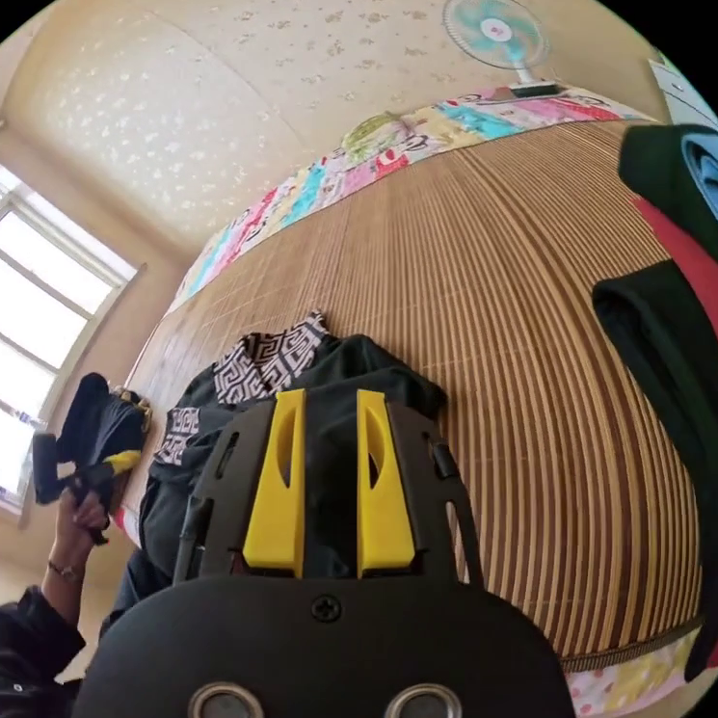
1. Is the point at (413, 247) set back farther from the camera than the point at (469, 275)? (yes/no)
Yes
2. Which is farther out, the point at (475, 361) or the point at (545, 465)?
The point at (475, 361)
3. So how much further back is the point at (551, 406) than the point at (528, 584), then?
Approximately 3.5 in
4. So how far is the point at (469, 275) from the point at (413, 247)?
Approximately 6.2 in
